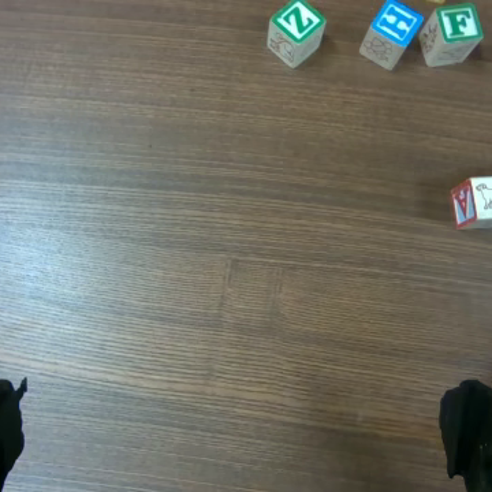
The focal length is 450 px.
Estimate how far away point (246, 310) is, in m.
0.305
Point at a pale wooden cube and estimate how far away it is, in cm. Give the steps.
Position in the image: (487, 207)
Endpoints: (483, 178), (489, 227)
Size in pixels = √((489 - 483)² + (227 - 178)²) = 49 px
True size ≈ 3.3 cm
Distance from the camera = focal length · true size / size in pixels = 450 · 3.3 / 49 = 30.3 cm
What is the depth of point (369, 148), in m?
0.329
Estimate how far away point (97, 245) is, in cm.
31.5
